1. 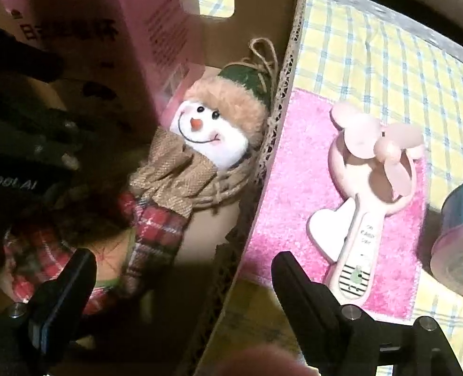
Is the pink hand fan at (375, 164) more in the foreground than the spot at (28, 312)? No.
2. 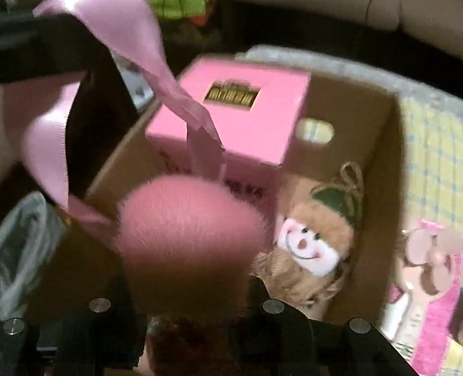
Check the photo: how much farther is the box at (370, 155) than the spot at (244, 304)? 7.1 inches.
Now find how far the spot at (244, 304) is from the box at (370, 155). 9.2 inches.
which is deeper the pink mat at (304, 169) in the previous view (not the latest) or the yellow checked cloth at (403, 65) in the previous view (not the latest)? The yellow checked cloth.
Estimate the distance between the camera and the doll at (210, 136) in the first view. 7.7 inches.
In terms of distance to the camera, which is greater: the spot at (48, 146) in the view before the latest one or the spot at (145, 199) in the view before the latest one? The spot at (145, 199) in the view before the latest one.
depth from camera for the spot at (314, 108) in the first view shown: 9.7 inches.
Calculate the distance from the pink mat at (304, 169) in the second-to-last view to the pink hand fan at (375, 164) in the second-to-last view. 2.2 inches.
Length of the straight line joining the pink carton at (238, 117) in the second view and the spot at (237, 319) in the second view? 5.4 inches.
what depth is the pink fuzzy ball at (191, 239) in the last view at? 2.9 inches.
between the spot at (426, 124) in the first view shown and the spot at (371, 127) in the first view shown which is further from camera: The spot at (426, 124) in the first view shown.
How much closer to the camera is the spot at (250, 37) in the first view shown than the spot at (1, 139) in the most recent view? 11.0 inches.
